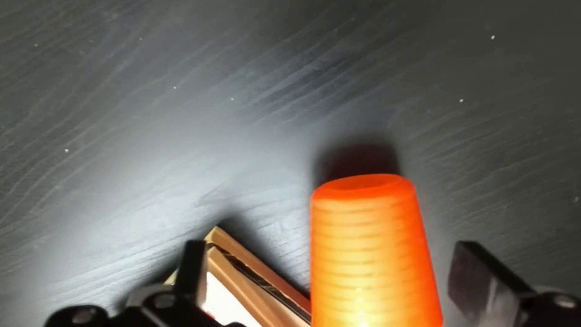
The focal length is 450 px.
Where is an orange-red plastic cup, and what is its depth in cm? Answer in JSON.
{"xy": [374, 291], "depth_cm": 23.6}
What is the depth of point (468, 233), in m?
0.291
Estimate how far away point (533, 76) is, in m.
0.255
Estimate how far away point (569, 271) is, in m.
0.293
